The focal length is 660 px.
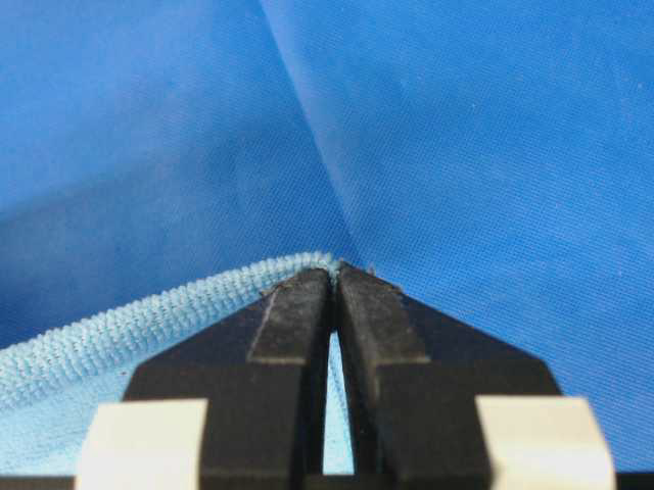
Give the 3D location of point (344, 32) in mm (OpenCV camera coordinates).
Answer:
(8, -84, 252)

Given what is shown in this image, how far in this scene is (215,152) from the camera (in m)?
0.241

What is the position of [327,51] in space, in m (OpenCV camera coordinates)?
(0.002, -0.076, 0.250)

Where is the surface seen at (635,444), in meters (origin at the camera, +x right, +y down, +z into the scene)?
(0.109, 0.066, 0.232)

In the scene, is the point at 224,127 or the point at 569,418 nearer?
the point at 569,418

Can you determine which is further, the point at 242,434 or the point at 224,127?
the point at 224,127

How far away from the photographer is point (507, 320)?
237 mm

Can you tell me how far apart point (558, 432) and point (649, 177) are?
20.5cm

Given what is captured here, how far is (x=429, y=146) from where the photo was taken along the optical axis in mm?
246

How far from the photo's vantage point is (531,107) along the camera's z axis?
25.0cm

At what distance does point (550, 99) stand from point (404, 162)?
0.201 feet

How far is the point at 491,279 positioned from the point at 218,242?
9.9cm

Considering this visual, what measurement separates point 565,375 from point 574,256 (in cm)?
4.3

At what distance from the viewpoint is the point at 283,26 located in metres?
0.250

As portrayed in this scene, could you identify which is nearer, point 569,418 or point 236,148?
point 569,418

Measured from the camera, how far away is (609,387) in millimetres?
235

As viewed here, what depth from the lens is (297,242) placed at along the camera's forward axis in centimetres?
23.7

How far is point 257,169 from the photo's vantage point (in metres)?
0.241

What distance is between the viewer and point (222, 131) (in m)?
0.242

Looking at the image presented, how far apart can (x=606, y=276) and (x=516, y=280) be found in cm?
3.3

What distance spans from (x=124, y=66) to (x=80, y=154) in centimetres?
3.7
